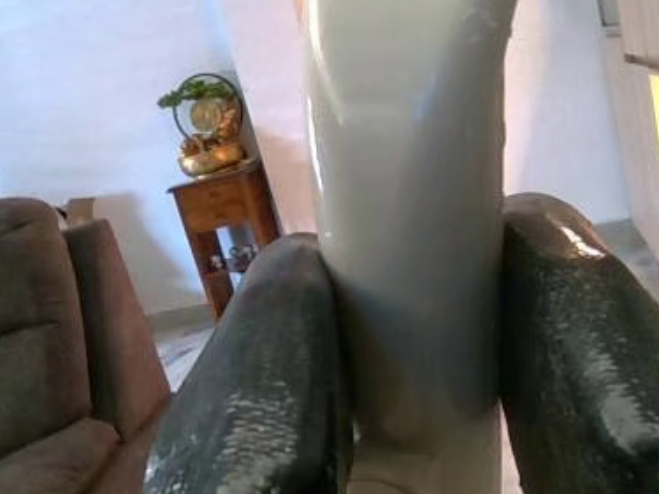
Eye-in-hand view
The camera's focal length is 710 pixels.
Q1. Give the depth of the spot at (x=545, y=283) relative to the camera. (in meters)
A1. 0.070 meters

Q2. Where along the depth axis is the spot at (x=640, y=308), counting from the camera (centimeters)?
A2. 6.5 centimeters

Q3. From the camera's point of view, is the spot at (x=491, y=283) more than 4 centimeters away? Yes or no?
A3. yes

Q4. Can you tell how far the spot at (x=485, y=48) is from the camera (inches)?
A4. 2.7 inches

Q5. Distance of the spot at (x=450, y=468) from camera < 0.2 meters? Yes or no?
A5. yes

